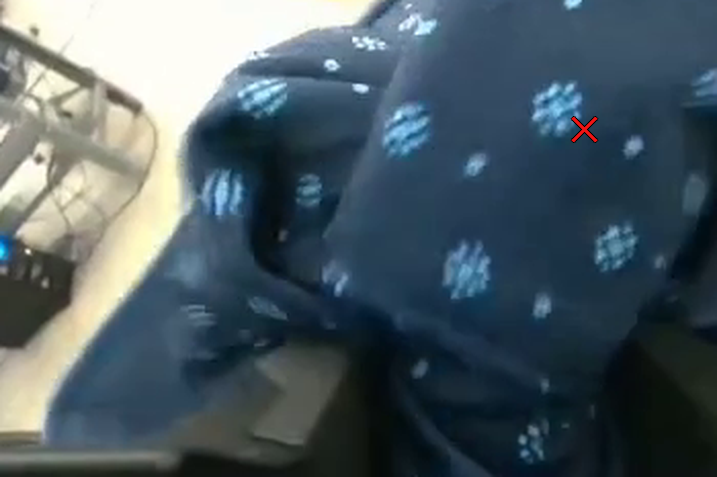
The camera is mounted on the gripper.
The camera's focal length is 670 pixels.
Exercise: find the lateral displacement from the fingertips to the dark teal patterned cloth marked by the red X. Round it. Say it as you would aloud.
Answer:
Right: one centimetre
